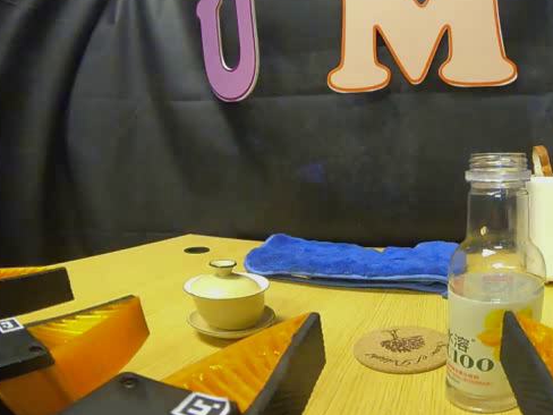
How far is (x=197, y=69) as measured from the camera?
884mm

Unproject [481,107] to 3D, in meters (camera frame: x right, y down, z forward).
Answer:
(0.390, -0.223, 0.593)

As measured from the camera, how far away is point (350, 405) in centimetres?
25.2

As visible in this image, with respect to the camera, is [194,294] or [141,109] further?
[141,109]

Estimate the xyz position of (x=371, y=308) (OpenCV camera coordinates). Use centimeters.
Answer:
(11.5, 15.4, 45.2)

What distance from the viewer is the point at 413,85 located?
2.113 ft

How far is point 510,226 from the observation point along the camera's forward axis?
18.4 centimetres

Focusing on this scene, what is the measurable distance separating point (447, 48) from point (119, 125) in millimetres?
911

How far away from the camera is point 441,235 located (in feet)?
2.279

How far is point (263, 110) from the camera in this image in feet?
2.670

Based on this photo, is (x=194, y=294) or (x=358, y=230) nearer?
(x=194, y=294)

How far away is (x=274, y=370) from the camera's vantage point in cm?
11.4

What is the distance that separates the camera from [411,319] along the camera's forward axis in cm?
40.0

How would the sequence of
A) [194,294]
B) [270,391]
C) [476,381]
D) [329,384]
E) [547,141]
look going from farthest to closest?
[547,141]
[194,294]
[329,384]
[476,381]
[270,391]

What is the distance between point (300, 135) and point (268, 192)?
18.0 cm

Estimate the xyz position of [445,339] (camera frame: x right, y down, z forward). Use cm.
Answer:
(16.1, 16.3, 32.6)

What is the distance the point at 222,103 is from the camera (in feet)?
2.903

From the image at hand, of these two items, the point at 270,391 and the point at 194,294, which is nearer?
the point at 270,391

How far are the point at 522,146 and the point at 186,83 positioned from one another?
0.835m

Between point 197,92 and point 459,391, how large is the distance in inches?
35.63

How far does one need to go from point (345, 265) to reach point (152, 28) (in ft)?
2.871

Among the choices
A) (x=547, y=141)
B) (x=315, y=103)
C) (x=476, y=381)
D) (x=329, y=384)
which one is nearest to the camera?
(x=476, y=381)

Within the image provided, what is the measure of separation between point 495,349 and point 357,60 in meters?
0.670
